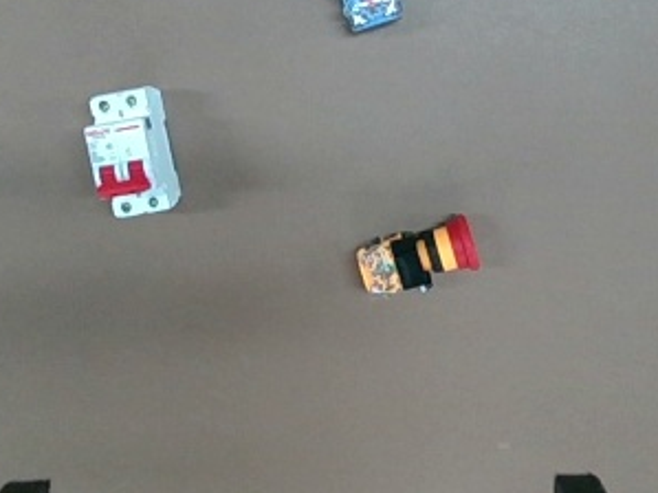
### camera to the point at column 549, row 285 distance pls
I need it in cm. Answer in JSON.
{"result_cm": 58.5}

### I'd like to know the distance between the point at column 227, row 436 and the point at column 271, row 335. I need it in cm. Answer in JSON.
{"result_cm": 8.1}

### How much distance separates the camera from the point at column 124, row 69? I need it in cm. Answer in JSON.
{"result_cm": 56.0}

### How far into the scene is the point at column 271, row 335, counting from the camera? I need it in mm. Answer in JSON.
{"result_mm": 599}

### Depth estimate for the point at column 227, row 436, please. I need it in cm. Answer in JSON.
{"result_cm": 61.6}

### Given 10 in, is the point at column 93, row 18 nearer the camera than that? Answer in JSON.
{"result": false}

